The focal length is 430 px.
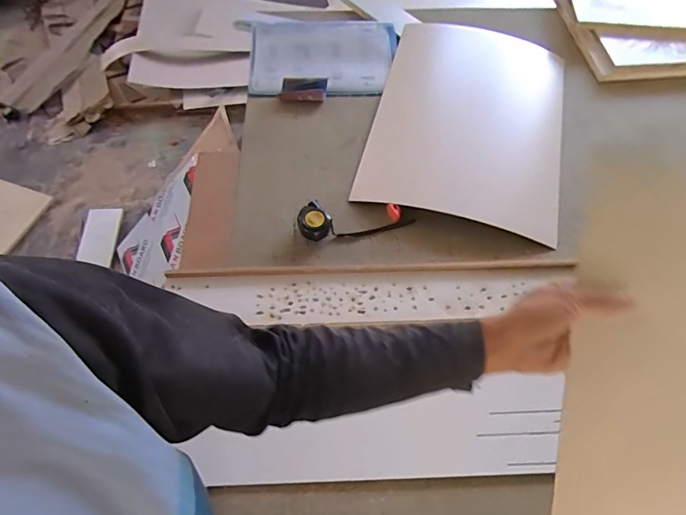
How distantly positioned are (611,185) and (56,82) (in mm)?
2560

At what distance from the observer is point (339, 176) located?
2.798 feet

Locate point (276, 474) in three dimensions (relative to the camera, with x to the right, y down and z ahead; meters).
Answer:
(-0.093, 0.305, 0.600)

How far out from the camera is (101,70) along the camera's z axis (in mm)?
2116

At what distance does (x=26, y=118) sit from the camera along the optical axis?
202.5cm

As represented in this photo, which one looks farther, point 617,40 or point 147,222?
point 147,222

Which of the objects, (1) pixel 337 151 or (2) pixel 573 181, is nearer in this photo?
(2) pixel 573 181

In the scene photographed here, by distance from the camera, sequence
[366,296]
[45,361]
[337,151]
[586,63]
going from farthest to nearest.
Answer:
[586,63]
[337,151]
[366,296]
[45,361]

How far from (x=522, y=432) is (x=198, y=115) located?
1924mm

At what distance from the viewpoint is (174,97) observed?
1.963 m

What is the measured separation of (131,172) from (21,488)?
6.447ft

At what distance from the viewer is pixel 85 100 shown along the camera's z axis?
7.116 feet

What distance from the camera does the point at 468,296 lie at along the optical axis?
2.374ft

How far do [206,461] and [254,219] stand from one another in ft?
1.383

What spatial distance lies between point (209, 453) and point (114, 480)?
384mm

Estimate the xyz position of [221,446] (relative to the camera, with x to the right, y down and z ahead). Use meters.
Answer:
(-0.170, 0.265, 0.602)

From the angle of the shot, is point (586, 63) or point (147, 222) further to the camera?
point (147, 222)

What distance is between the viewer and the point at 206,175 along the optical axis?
0.851 metres

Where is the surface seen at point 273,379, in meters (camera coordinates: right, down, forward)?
(-0.064, 0.112, 0.393)

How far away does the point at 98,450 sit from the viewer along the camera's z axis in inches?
9.08

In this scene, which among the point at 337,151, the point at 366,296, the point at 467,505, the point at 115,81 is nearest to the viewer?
the point at 467,505

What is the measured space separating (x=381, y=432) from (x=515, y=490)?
7.73 inches

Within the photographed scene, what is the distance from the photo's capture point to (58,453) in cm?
21.4
